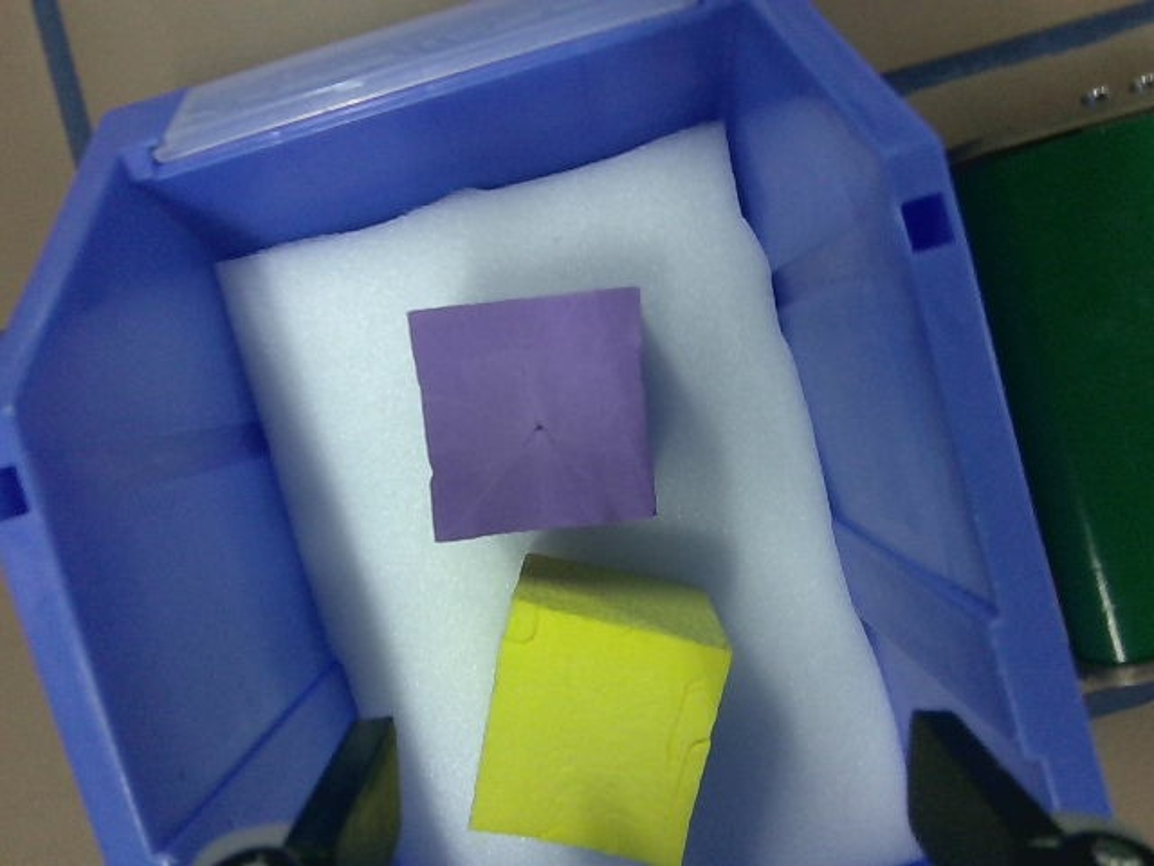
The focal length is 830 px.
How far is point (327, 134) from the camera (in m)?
0.234
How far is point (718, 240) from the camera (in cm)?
26.4
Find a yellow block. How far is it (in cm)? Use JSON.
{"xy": [606, 724], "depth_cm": 21.3}
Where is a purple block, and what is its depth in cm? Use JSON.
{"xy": [529, 410], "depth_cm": 20.8}
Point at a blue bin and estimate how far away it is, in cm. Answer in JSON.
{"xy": [109, 543], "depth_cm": 18.6}
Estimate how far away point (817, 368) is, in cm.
24.2
